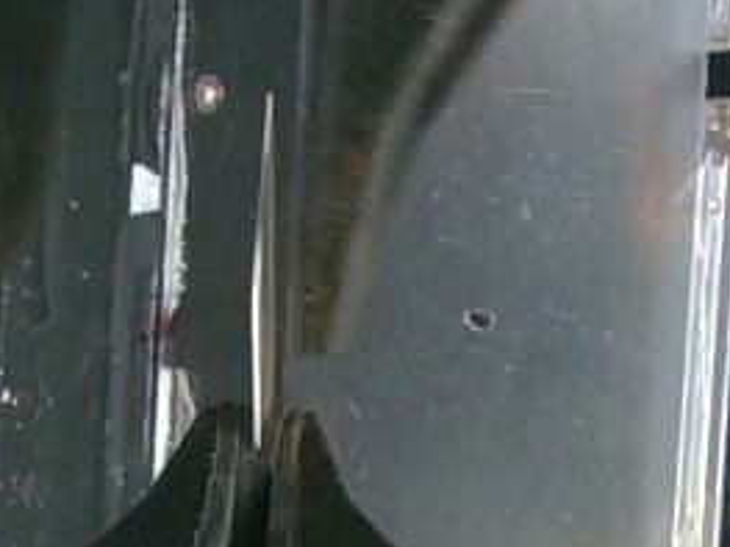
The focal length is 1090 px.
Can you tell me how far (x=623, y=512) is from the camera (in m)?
0.656

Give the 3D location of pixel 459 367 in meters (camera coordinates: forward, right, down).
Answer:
(0.509, 0.044, 0.044)

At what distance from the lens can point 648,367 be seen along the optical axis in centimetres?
67.2

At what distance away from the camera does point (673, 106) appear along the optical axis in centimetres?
68.3

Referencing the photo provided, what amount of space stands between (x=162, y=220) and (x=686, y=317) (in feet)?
1.470

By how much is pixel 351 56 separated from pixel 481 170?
0.414 m

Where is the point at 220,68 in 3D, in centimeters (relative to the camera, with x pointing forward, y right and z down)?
(38.0, -5.1, -7.2)

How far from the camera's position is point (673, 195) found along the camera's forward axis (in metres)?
0.690

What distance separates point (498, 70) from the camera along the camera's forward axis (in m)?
0.524

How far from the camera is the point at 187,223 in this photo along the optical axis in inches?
14.64

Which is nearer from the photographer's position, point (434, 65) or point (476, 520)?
point (434, 65)

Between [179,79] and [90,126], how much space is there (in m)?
0.040

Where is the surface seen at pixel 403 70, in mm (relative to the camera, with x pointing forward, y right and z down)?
(107, 4, -20)

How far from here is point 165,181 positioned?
365 mm

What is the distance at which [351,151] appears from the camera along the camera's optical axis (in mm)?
116

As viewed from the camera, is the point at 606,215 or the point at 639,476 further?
the point at 639,476

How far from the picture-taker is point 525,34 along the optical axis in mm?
544

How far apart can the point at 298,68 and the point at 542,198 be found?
0.195 metres

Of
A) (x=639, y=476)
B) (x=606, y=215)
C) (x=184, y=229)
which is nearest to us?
(x=184, y=229)

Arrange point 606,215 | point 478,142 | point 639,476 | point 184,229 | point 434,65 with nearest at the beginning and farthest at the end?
point 434,65 → point 184,229 → point 478,142 → point 606,215 → point 639,476

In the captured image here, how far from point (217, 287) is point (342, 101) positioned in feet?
0.913

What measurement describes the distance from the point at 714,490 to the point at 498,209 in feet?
1.019
